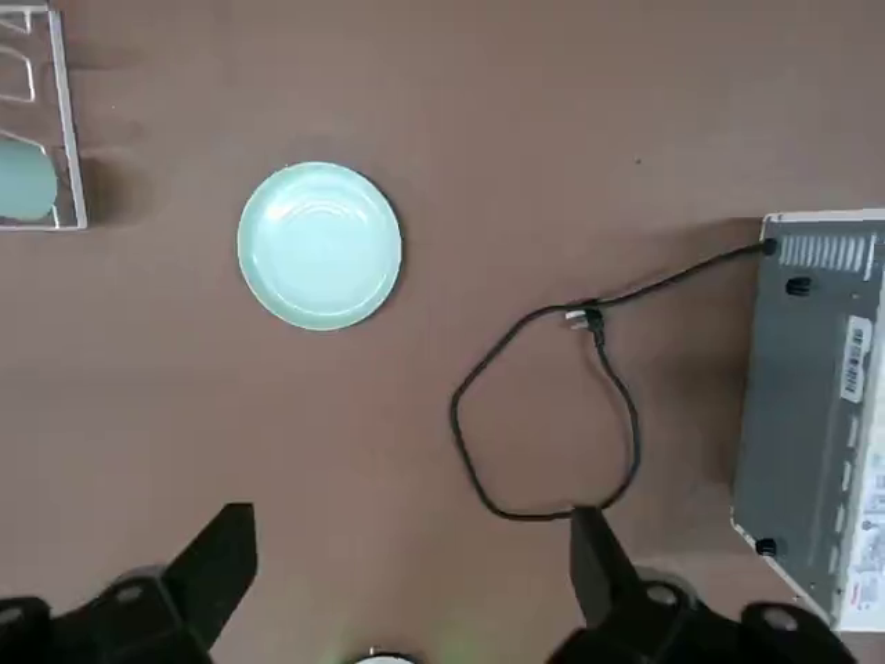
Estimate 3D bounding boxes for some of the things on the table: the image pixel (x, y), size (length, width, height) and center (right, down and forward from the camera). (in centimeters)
light green plate: [320, 245]; [18.1, 18.0, 1.6]; [-13.8, -9.5, 60.8] cm

